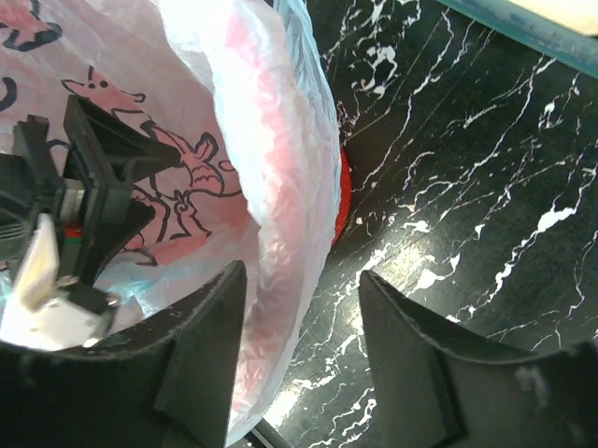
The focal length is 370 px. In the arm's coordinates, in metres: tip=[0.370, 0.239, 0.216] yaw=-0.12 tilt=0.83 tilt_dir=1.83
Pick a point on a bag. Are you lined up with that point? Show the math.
Bag: at (219, 78)
Where the gripper would land if lowered straight down: (298, 275)
Offset right in the image ~ -0.017 m
Offset up in the image ~ 0.073 m
Image right, in the arm's axes = (cos(yaw), sin(yaw)) = (cos(-0.12), sin(-0.12)) = (0.993, -0.120)
Image up, in the arm's axes = (-sin(yaw), cos(yaw)) = (0.120, 0.993)
Move = offset right * image right + offset up * image up = -0.017 * (0.993, -0.120) + 0.073 * (0.120, 0.993) = (-0.008, 0.075) m
New position = tip + move = (0.370, 0.239) + (-0.008, 0.075) = (0.362, 0.314) m
Distance to move = sqrt((-0.008)**2 + 0.075**2) = 0.075 m
Lined up (within 0.02 m)? 0.075 >= 0.02, so no
